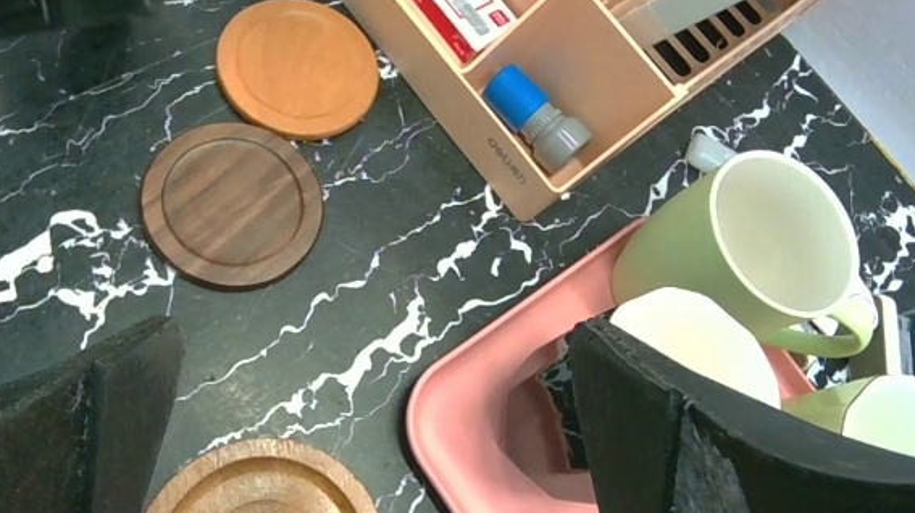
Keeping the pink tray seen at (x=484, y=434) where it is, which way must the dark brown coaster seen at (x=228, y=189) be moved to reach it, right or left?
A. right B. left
A
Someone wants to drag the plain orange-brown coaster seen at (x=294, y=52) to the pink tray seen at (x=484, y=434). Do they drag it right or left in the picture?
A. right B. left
A
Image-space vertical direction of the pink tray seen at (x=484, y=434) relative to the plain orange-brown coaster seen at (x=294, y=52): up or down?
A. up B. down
B
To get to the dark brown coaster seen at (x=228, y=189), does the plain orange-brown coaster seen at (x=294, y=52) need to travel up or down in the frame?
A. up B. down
B
